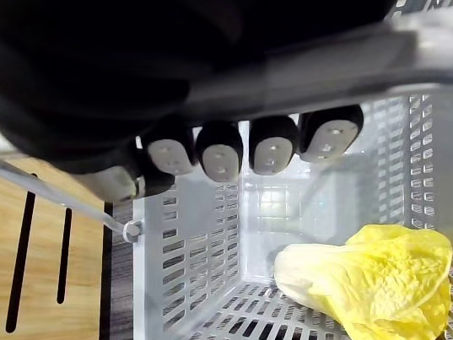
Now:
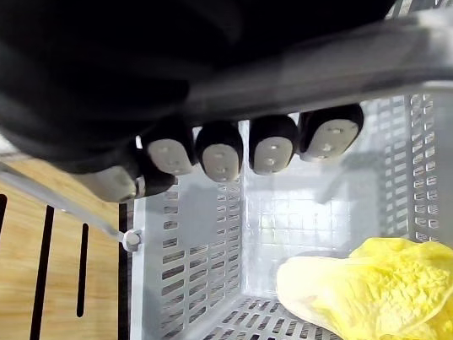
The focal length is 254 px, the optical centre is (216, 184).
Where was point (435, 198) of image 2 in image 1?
[431, 187]
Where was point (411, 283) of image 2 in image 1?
[404, 269]
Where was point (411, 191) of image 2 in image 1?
[407, 179]
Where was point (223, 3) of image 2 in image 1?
on the gripper
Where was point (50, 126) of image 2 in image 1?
on the gripper
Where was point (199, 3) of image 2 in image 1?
on the gripper
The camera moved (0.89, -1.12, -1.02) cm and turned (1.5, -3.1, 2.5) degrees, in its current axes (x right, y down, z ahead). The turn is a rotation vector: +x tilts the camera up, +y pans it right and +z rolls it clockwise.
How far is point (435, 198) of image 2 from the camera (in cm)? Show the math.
Same point in image 1: (431, 187)
Lens distortion: small
With the camera's turn undone = (431, 187) rotated by (-1.5, 3.1, -2.5) degrees = (456, 184)
Parallax in x = 456 - 435 = 21 px
Pixels from centre = 456 - 216 = 240 px
Depth = (focal length * move right - pixels from centre * move ahead) / parallax = (254 * 0.89 - 240 * (-1.02)) / 21 = (226.06 - (-244.8)) / 21 = 470.86 / 21 = 22.4 cm
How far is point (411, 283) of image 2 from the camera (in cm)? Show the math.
Same point in image 1: (404, 269)
Lens distortion: small
With the camera's turn undone = (404, 269) rotated by (-1.5, 3.1, -2.5) degrees = (432, 271)
Parallax in x = 432 - 411 = 21 px
Pixels from centre = 432 - 216 = 216 px
Depth = (focal length * move right - pixels from centre * move ahead) / parallax = (254 * 0.89 - 216 * (-1.02)) / 21 = (226.06 - (-220.32)) / 21 = 446.38 / 21 = 21.3 cm
